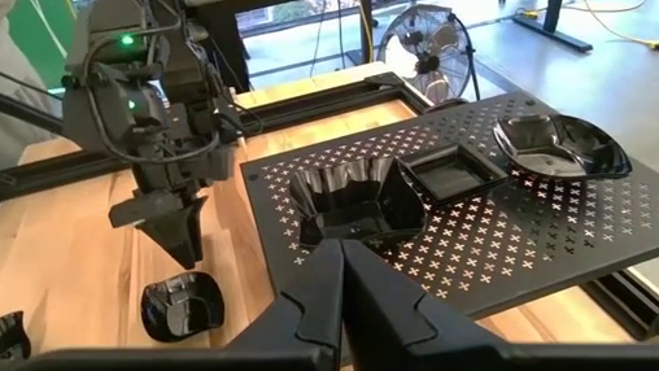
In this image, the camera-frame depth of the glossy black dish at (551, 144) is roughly 14.3 inches.
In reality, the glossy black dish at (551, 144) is 3.5 inches wide.
